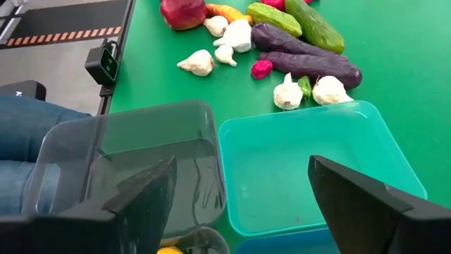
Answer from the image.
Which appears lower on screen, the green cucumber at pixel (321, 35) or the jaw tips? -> The jaw tips.
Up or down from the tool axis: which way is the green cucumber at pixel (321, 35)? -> Up.
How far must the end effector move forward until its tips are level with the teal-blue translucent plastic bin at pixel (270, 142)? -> 19.3 centimetres.
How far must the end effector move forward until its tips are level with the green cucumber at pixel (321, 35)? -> 31.6 centimetres.
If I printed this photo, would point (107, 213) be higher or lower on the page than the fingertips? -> Lower.
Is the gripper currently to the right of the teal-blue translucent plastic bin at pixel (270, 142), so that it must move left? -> No.
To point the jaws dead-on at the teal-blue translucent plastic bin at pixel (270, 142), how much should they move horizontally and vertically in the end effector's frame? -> Right 5.1 centimetres, down 7.4 centimetres.
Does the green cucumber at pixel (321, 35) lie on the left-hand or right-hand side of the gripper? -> Right.
